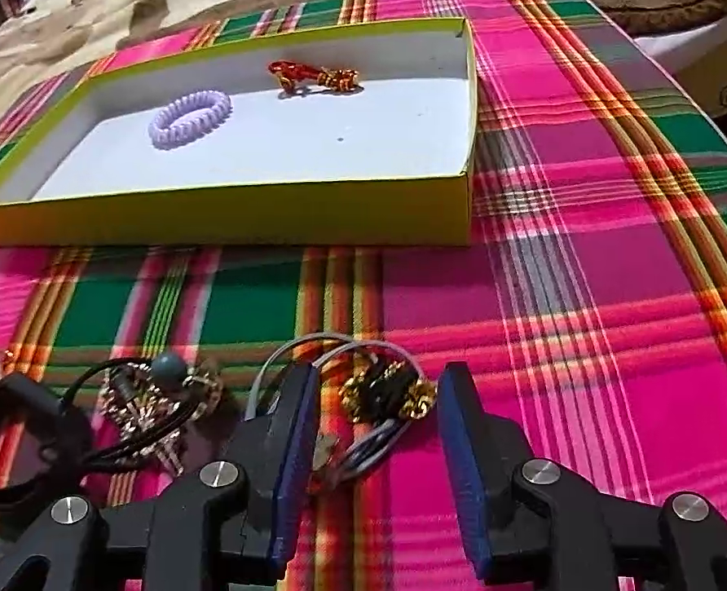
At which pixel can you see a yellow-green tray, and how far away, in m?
(232,219), 0.192 m
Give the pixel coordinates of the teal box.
I don't see any teal box in this image.
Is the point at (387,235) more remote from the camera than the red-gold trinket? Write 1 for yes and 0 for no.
0
